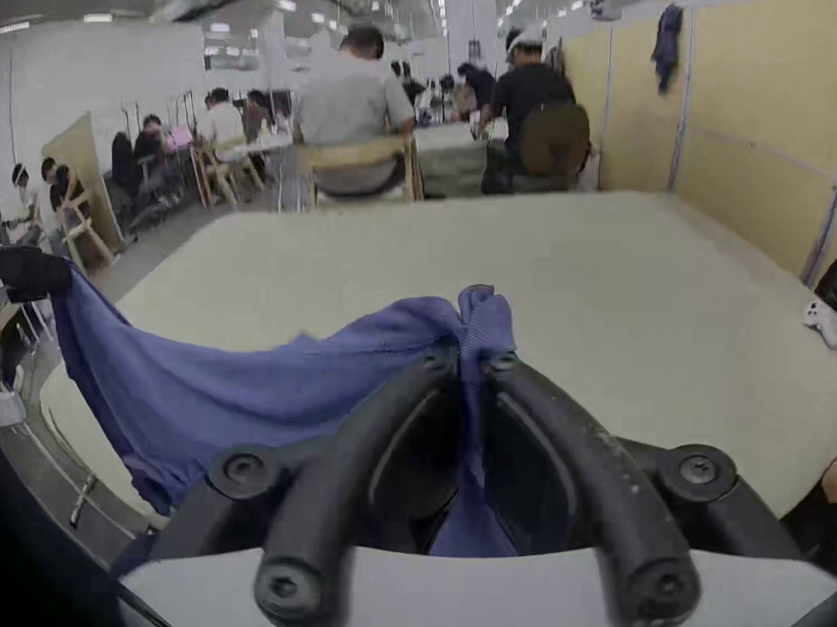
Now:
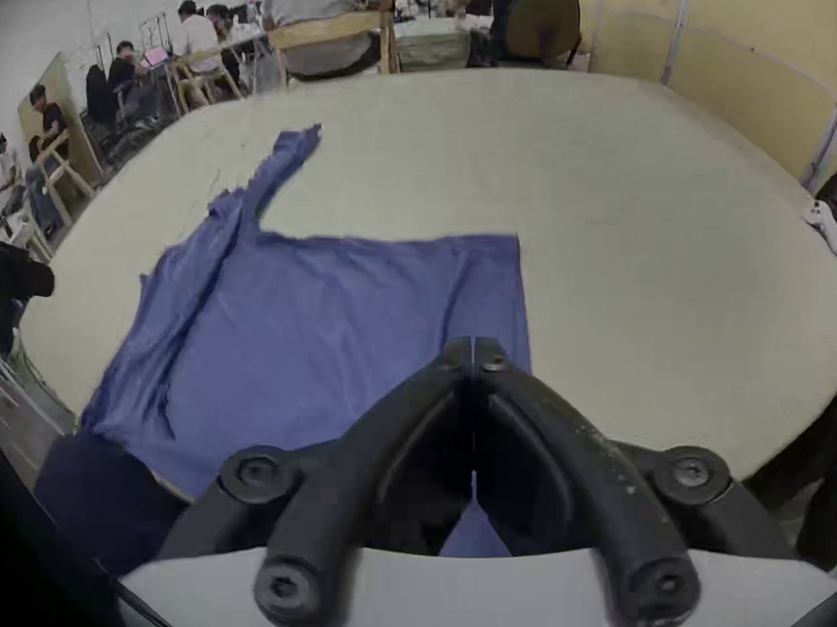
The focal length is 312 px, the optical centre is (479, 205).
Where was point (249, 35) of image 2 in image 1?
[277, 142]
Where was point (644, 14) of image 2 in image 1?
[647, 115]
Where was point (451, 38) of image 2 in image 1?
[469, 150]
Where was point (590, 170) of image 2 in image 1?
[605, 316]
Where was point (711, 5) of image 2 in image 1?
[710, 104]
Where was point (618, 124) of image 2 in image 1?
[629, 256]
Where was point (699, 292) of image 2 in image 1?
[694, 421]
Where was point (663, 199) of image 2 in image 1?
[668, 336]
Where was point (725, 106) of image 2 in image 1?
[729, 203]
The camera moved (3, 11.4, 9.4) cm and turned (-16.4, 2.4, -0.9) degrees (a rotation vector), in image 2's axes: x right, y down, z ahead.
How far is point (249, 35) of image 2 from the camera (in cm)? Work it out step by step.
In image 1: (277, 142)
Lens distortion: too large to triangulate
Depth by eye ≈ 119.2 cm
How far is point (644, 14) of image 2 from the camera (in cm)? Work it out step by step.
In image 1: (647, 115)
Lens distortion: too large to triangulate
Depth by eye ≈ 151.0 cm
